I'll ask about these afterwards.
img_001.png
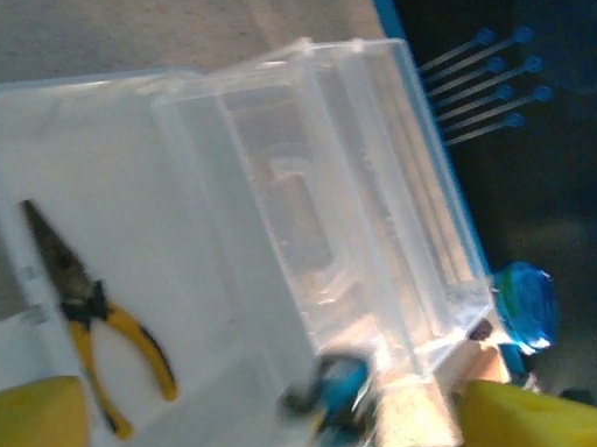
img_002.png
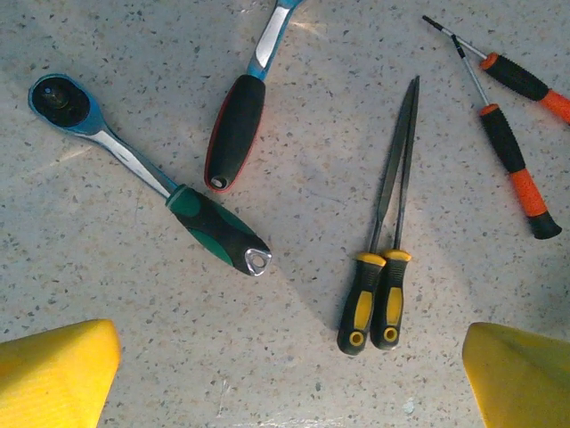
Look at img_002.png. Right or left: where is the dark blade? right
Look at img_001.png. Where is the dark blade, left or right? left
